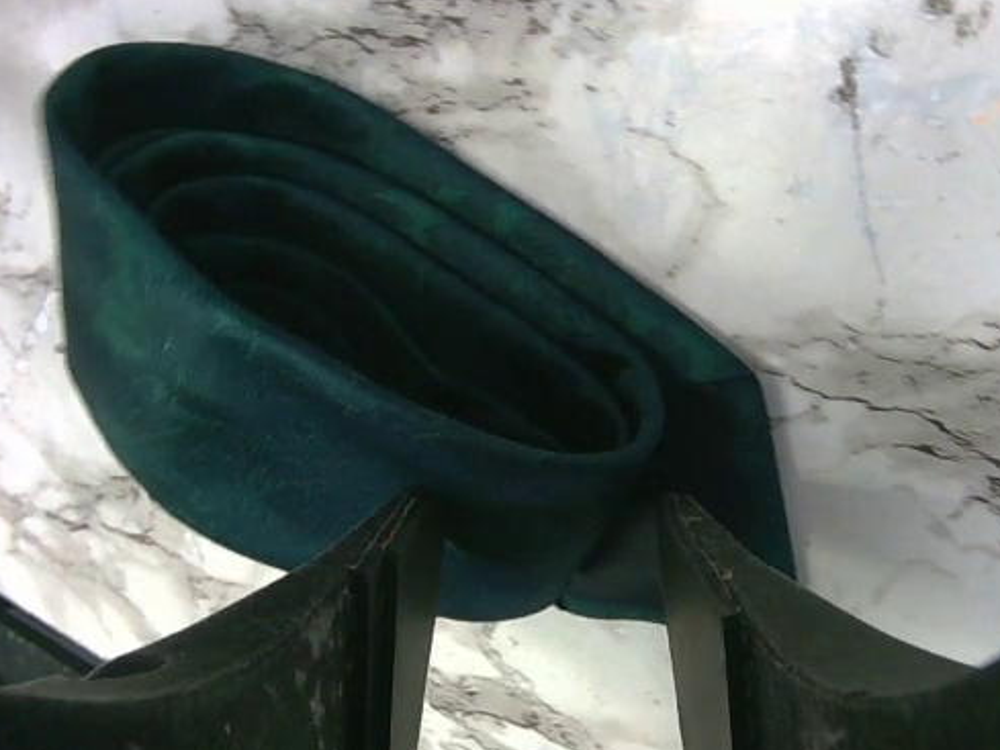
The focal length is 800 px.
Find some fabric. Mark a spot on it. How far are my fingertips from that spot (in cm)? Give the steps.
Where the fingertips would meet: pixel (545, 513), depth: about 14.9 cm
Fabric: pixel (322, 321), depth: about 17.0 cm
Forward = object depth - fingertip depth = 17.0 - 14.9 = 2.1 cm
Right of the fingertips: about -4.8 cm
Down from the fingertips: about -3.8 cm
Straight-line distance = sqrt(forward^2 + right^2 + down^2) = sqrt(2.1^2 + (-4.8)^2 + (-3.8)^2) = 6.5 cm
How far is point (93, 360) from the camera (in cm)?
14.1
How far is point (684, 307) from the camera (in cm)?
15.5
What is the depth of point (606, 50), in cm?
14.6
